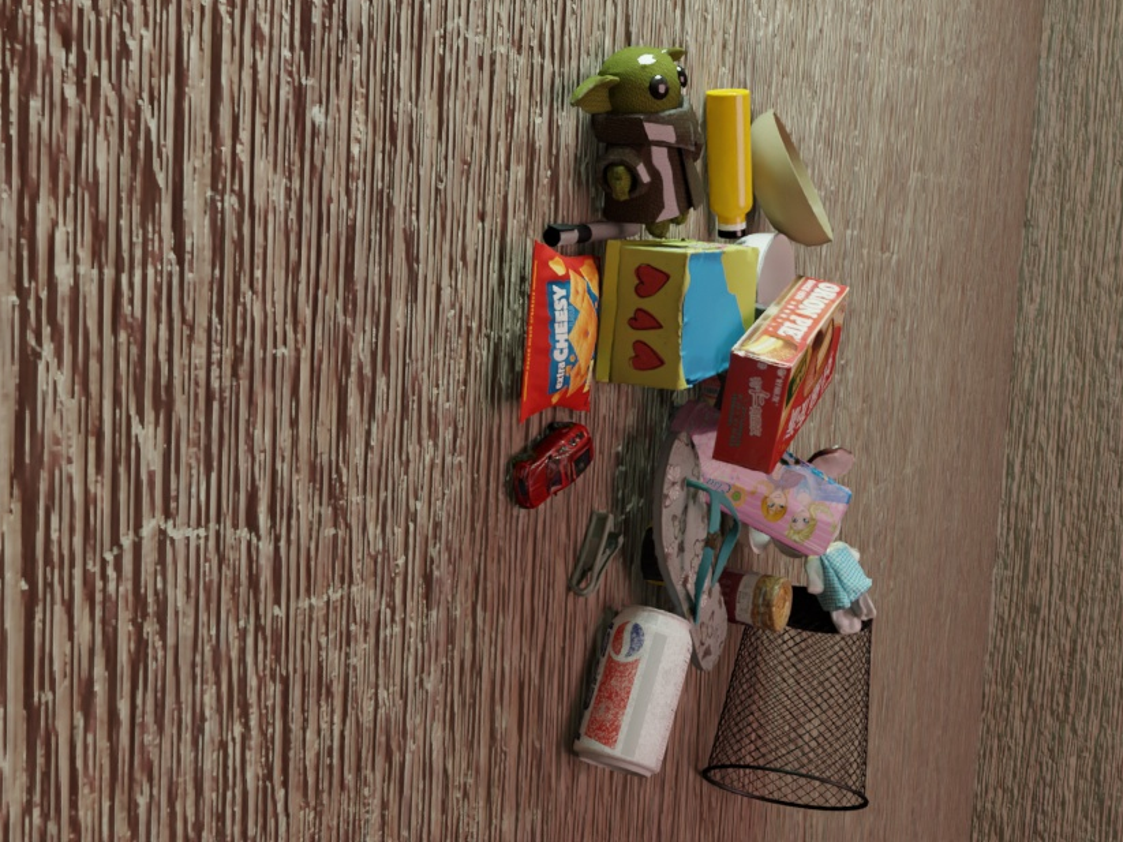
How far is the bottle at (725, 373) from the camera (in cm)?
122.2
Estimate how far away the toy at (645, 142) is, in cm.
102.9
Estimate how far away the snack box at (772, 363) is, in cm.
120.4
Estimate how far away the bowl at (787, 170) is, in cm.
132.0
